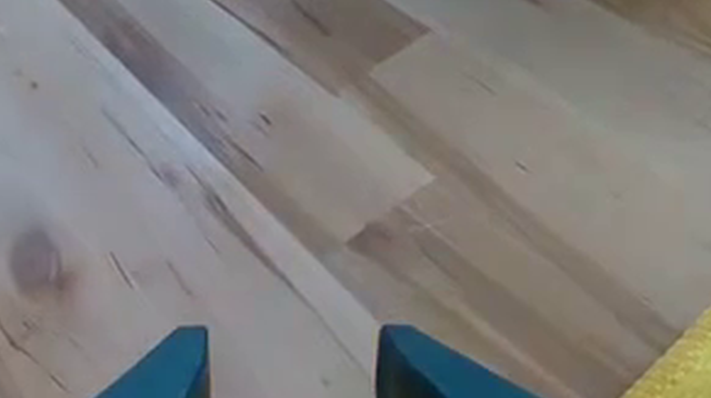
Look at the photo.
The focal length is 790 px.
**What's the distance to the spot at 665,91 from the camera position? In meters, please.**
0.253m

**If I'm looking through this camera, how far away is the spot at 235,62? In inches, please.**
11.1in

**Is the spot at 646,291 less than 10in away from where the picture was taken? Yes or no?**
yes

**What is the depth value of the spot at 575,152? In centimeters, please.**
24.2cm

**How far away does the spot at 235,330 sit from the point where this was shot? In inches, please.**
8.4in

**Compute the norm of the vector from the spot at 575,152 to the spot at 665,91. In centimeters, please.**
3.5cm

